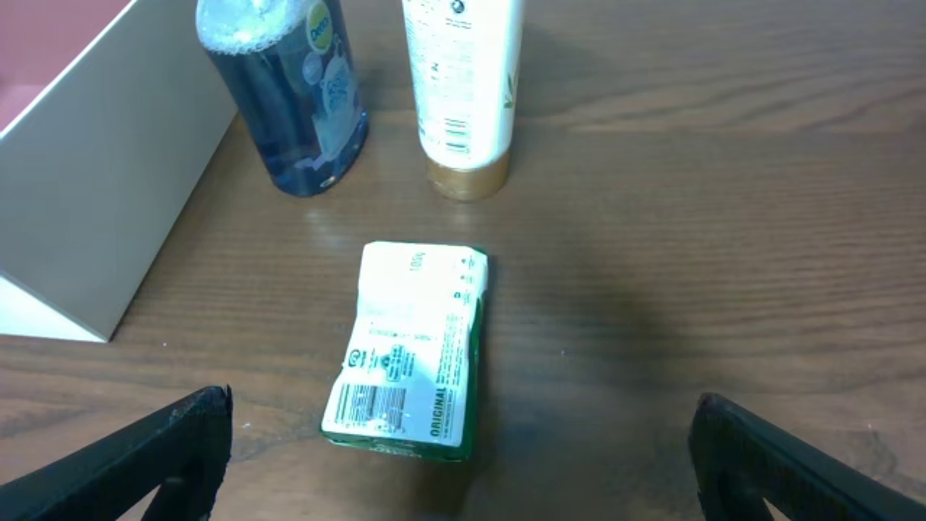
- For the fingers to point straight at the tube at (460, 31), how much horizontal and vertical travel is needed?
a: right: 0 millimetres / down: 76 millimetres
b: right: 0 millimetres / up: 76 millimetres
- b
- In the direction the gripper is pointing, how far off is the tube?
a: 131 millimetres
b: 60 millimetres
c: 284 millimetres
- a
